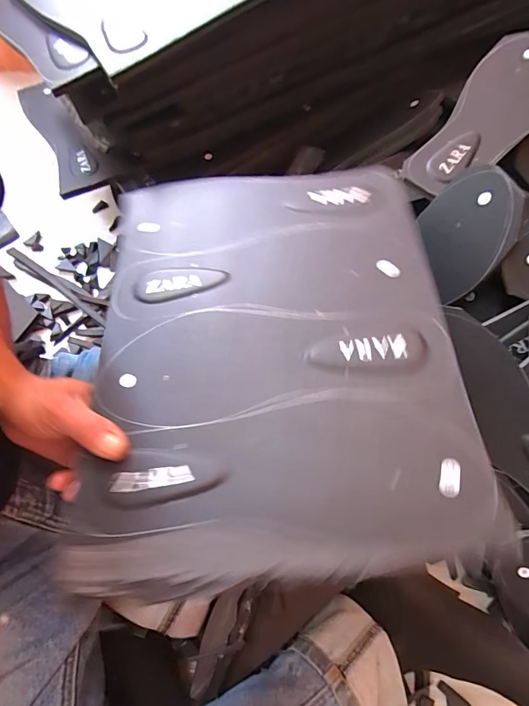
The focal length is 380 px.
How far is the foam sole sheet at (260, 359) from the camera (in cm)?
29.2
